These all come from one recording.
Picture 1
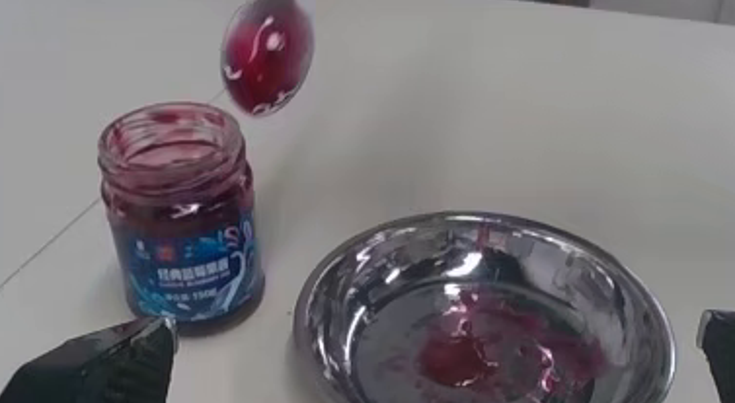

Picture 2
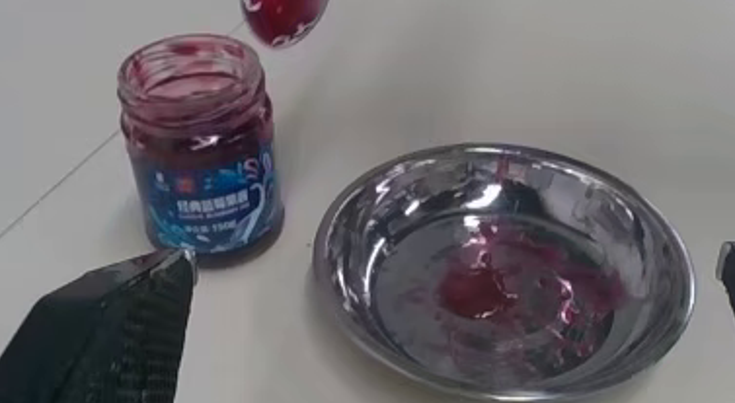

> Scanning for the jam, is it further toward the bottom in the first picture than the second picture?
yes
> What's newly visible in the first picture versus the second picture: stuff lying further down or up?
up
